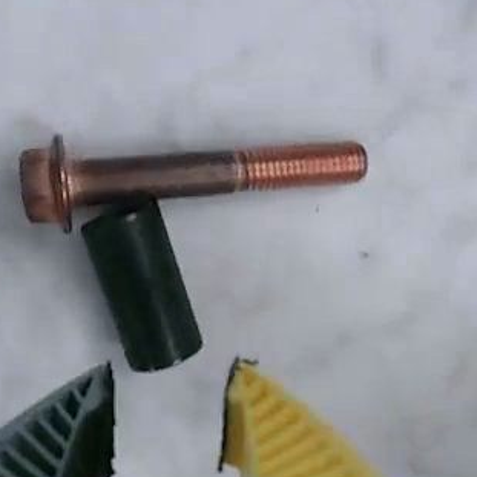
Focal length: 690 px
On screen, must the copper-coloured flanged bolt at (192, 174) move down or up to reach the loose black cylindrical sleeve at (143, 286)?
down

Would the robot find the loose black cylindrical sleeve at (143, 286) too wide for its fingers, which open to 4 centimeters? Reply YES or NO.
NO

